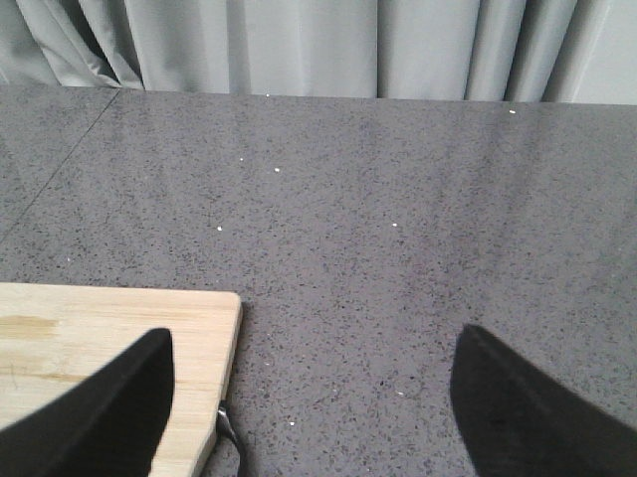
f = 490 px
Report the depth value at the speckled dark-grey worktop at <398, 199>. Report lengths in inches.
~18.2 inches.
Report the depth value at the spot at pixel <65, 56>. Report lengths in inches.
~23.8 inches.
Report the depth value at the spot at pixel <123, 327>. Report lengths in inches.
~12.8 inches.
Report the depth value at the spot at pixel <24, 367>. Report lengths in inches.
~11.8 inches.
Report the depth value at the spot at pixel <293, 199>. Report lengths in inches.
~18.1 inches.
Report the depth value at the spot at pixel <427, 55>. Report lengths in inches.
~23.2 inches.
What's the distance between the spot at pixel <427, 55> and the speckled dark-grey worktop at <398, 199>? Report lengths in inches.
~9.0 inches.
The spot at pixel <481, 394> nearer to the lens than the spot at pixel <222, 223>?
Yes.
